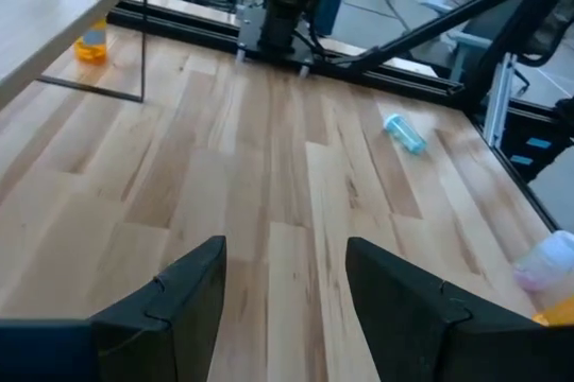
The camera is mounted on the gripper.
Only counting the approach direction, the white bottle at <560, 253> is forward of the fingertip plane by 18.0 centimeters.
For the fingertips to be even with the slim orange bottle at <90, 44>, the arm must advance 37.3 centimeters.
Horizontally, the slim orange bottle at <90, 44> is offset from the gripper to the left.
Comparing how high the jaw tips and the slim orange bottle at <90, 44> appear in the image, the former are lower.
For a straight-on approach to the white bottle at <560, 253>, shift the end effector 26.4 centimeters to the right and 10.2 centimeters down.
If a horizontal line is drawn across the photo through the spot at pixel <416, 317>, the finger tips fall above it.
